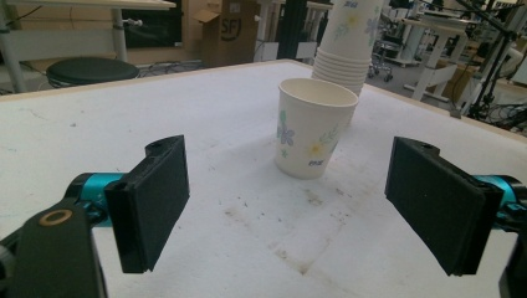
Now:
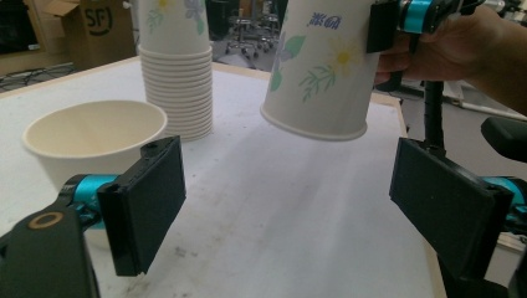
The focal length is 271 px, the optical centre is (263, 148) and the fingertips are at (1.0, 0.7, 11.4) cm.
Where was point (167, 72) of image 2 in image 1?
[336, 70]
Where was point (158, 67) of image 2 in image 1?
[331, 66]
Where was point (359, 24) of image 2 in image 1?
out of view
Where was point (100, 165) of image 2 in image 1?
[323, 114]
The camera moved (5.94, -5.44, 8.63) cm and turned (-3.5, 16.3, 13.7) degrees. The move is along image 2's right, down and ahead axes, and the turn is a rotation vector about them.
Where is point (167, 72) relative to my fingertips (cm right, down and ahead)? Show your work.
Match in image 1: (336, 70)
Lens distortion: small
With the camera's turn undone = (336, 70) rotated by (3.5, -16.3, -13.7) degrees = (236, 48)
Disparity in x = 236 - 167 = 69 px
Pixels from centre = 236 - 263 = -27 px
Depth = (focal length · move right - pixels from centre · move ahead) / disparity = (271 · 5.94 - (-27) · 8.63) / 69 = (1609.74 - (-233.01)) / 69 = 1842.75 / 69 = 26.7 cm
Right of the camera ≈ -9.6 cm
Down from the camera ≈ -7.6 cm
Offset = (right, down, depth) - fingertips = (-9.6, -7.6, 26.7) - (1.0, 0.7, 11.4) = (-10.6, -8.3, 15.3) cm
Between the fingers? no
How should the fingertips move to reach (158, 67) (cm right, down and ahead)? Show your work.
Match in image 1: (331, 66)
Lens distortion: small
With the camera's turn undone = (331, 66) rotated by (3.5, -16.3, -13.7) degrees = (231, 45)
Disparity in x = 231 - 158 = 73 px
Pixels from centre = 231 - 263 = -32 px
Depth = (focal length · move right - pixels from centre · move ahead) / disparity = (271 · 5.94 - (-32) · 8.63) / 73 = (1609.74 - (-276.16)) / 73 = 1885.9 / 73 = 25.8 cm
Right of the camera = (x - centre x) · depth / focal length = (158 - 263) · 25.8 / 271 = -10.0 cm
Down from the camera = (y - centre y) · depth / focal length = (67 - 148) · 25.8 / 271 = -7.7 cm
Offset = (right, down, depth) - fingertips = (-10.0, -7.7, 25.8) - (1.0, 0.7, 11.4) = (-11.0, -8.4, 14.4) cm
Between the fingers? no
